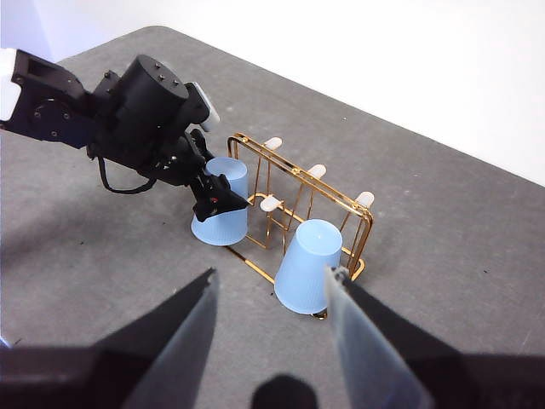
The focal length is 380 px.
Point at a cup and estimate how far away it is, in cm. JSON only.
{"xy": [315, 247], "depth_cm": 43.5}
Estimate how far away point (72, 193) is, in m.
0.644
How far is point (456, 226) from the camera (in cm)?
67.2
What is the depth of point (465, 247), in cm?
64.1
